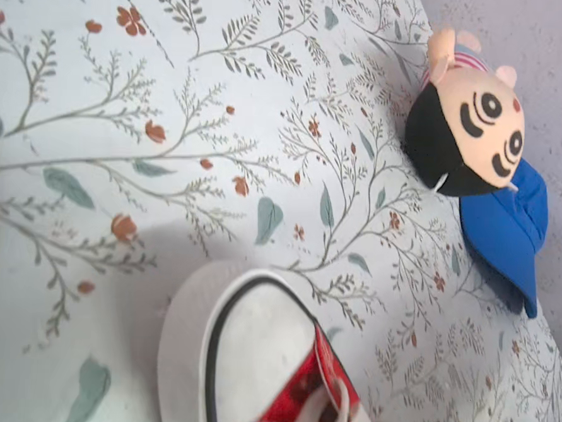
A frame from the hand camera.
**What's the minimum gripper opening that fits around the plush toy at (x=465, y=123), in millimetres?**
103 millimetres.

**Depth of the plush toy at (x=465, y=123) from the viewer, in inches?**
14.8 inches.

